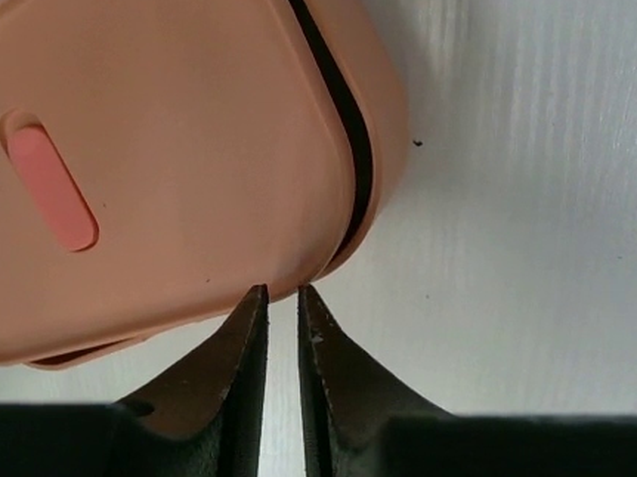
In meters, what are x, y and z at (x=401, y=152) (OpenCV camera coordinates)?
(0.023, -0.024, 0.165)

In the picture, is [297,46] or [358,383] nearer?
[358,383]

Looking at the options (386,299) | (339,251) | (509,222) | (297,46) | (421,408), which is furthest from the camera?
(386,299)

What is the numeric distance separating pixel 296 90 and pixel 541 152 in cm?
7.7

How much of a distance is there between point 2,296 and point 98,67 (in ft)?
0.318

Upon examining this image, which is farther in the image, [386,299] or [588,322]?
[386,299]

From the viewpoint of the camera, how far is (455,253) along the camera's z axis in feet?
0.610

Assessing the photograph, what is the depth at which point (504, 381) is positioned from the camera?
0.198m

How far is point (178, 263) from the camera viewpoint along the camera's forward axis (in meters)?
0.163

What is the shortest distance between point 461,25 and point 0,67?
130mm

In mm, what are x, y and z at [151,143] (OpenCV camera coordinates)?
(-44, -25, 150)

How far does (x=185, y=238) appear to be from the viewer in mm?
158

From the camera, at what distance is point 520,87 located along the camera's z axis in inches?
6.28

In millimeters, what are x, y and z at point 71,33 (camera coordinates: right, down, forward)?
(-64, -53, 145)

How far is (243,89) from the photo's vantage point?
0.134 m

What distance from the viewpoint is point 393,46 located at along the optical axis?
0.167 m

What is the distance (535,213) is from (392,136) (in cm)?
5.3

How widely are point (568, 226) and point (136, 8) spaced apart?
5.19 inches

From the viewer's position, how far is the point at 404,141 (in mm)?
168

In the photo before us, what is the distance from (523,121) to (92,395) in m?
0.238

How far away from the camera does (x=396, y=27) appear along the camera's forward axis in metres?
0.165

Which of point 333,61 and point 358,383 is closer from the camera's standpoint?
point 358,383

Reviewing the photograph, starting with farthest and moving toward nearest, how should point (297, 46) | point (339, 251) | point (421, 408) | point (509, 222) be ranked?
1. point (509, 222)
2. point (339, 251)
3. point (297, 46)
4. point (421, 408)
